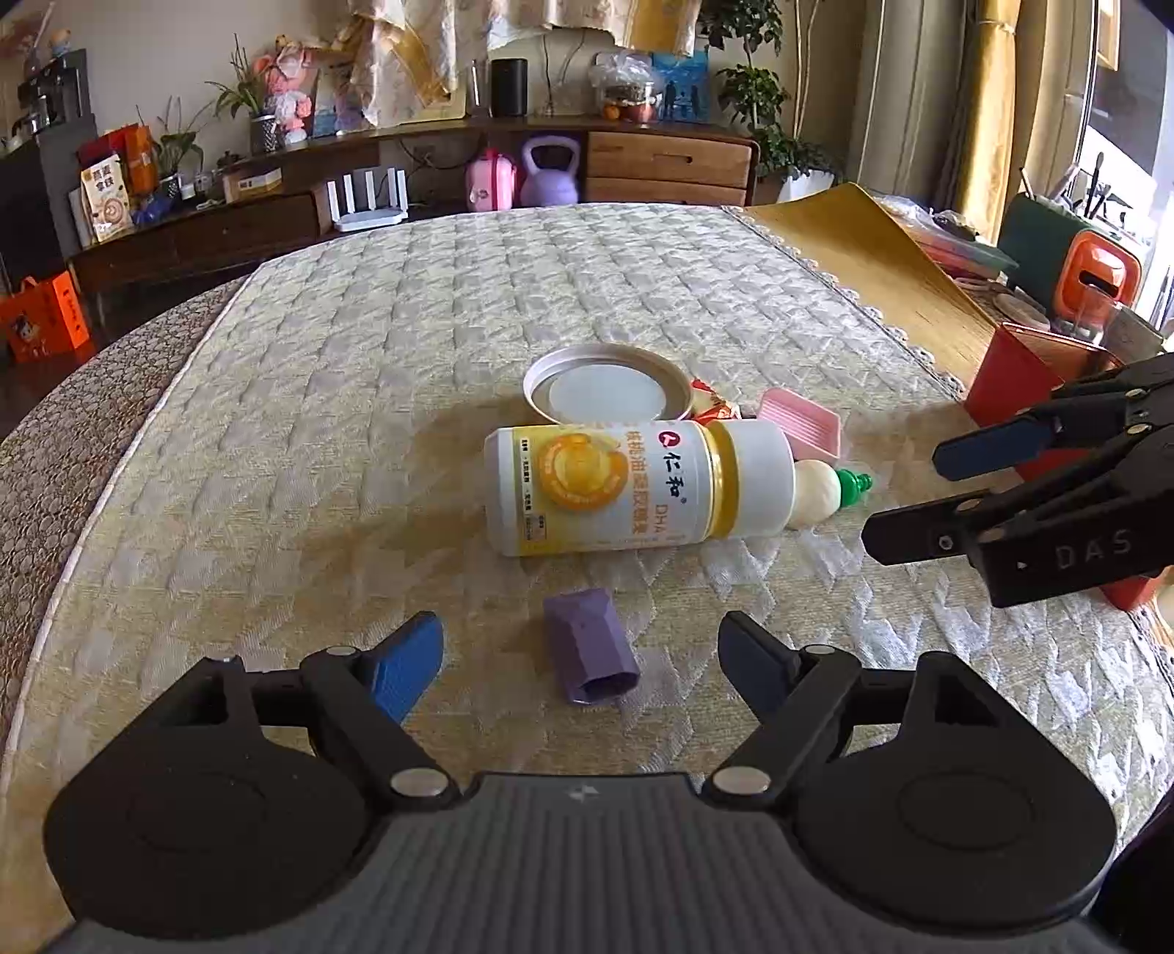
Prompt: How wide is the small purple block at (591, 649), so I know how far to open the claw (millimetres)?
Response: Close to 24 millimetres.

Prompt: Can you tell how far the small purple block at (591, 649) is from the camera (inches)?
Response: It's about 6 inches away.

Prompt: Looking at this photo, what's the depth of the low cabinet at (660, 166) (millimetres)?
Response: It's roughly 1425 millimetres from the lens.

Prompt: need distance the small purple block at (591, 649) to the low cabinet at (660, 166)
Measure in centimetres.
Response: About 164 centimetres apart.

